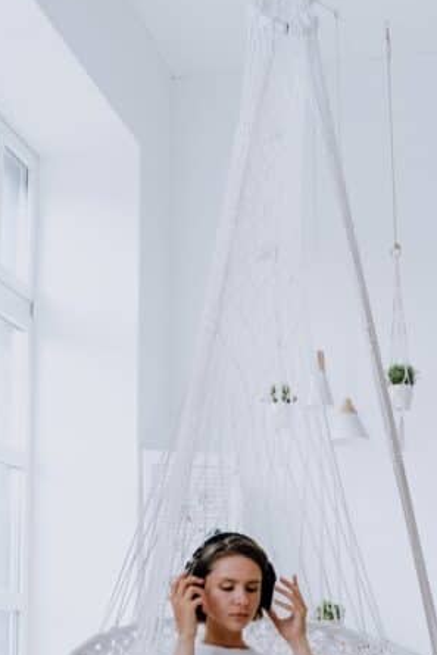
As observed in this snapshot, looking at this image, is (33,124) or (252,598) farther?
(33,124)

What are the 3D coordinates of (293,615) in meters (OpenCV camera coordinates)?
(0.17, 0.64, 2.55)

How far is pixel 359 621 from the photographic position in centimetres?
296

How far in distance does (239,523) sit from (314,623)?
6.05 ft

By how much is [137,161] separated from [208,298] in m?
2.75

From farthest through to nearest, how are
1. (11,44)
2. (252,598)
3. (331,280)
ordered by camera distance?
(331,280) → (11,44) → (252,598)

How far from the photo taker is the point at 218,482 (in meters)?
4.88

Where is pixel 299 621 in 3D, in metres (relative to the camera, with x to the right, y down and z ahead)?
(0.18, 0.65, 2.54)

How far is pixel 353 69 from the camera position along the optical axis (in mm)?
5664

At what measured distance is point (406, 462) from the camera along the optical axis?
5.10 metres

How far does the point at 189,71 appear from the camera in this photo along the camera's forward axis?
19.1 ft

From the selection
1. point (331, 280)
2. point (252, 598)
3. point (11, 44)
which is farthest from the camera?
point (331, 280)

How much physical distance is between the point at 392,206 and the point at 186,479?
10.7 ft

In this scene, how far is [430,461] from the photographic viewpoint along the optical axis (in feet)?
16.7

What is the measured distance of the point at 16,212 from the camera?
5093mm

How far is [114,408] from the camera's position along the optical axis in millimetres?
4914

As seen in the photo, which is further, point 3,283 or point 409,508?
point 3,283

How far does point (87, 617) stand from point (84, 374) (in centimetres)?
101

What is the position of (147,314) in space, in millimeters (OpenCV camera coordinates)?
(-307, -54, 5174)

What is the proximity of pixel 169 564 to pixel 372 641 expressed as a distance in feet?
2.69

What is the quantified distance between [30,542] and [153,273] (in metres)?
1.32

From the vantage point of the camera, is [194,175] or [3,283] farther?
[194,175]

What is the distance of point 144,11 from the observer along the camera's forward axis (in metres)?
5.37
